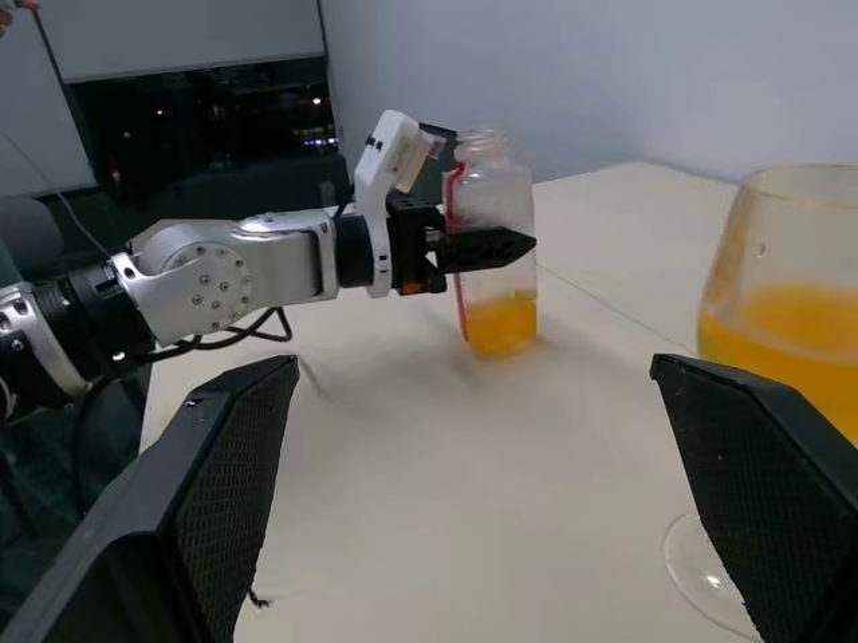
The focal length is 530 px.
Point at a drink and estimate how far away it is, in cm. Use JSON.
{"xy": [502, 324], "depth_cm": 38.9}
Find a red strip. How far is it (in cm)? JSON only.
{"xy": [457, 173], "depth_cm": 34.3}
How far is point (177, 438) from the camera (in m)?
0.067
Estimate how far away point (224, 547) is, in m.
0.067
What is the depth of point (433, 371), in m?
0.388
